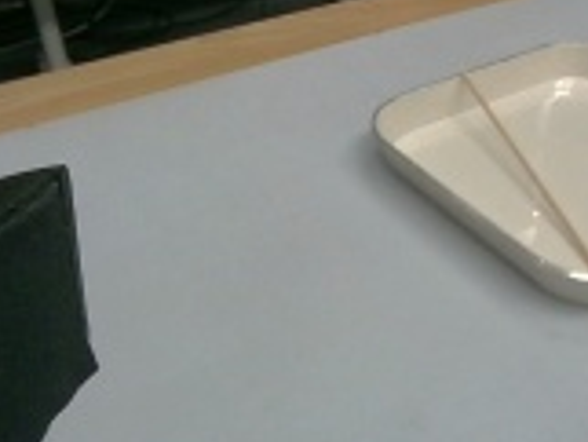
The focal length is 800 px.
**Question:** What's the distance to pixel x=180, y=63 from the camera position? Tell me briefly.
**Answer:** That's 49.9 cm.

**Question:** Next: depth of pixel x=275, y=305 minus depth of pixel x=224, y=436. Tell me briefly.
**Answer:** Pixel x=275, y=305 is 4.4 cm farther back.

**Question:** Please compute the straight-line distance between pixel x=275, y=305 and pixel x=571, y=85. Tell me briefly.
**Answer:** It comes to 20.9 cm.

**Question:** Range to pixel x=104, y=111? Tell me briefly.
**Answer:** Pixel x=104, y=111 sits about 41.8 cm away.

